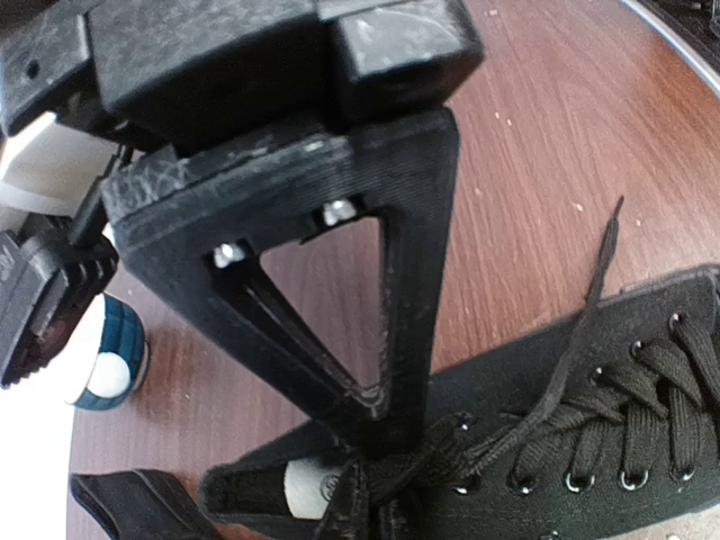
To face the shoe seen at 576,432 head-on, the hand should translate 56 mm right and 12 mm up.
